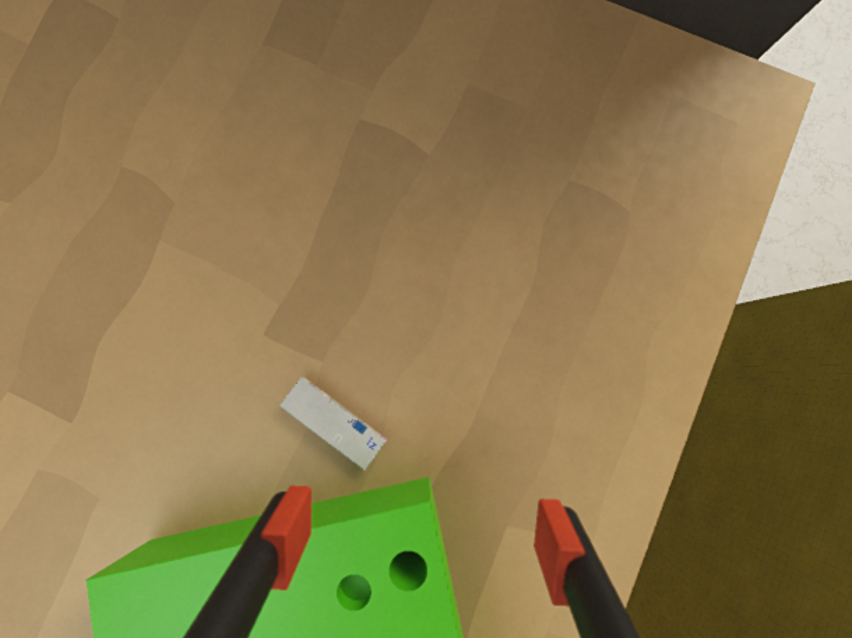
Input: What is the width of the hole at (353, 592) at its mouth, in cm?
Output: 2 cm
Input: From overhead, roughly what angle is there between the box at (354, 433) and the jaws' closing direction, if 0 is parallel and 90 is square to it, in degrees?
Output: 33 deg
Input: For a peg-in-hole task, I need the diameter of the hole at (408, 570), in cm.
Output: 2 cm
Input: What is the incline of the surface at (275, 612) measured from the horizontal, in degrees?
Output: 0 deg
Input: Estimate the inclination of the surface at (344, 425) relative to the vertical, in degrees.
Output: 90 deg
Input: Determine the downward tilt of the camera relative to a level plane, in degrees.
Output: 83 deg
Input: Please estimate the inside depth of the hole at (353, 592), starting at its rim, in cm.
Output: 1 cm
